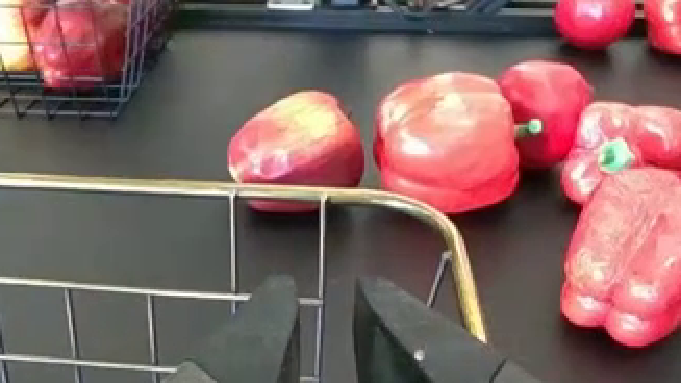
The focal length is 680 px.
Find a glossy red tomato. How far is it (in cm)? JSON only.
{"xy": [596, 5], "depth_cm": 64.4}
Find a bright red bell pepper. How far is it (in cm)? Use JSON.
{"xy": [544, 86], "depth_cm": 39.2}
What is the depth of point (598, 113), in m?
0.383
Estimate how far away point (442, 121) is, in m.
0.376
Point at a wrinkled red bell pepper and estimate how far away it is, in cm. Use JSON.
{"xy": [627, 136], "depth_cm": 37.2}
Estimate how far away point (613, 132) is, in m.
0.376
